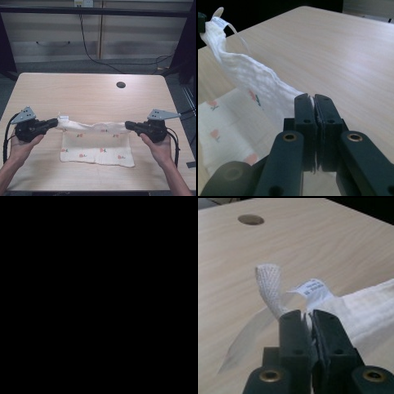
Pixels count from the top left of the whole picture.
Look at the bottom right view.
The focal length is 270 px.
The distance between the lens and pixel (371,392) is 0.064 meters.
Checking pixel (278,199) against pixel (342,363), the farther from the camera turns out to be pixel (278,199).
Of the two, pixel (387,378) and pixel (309,227), the farther is pixel (309,227).
The vector from pixel (387,378) to pixel (337,212) has a length of 0.586 meters.
Of pixel (337,212) and pixel (302,273), the camera is closer to pixel (302,273).
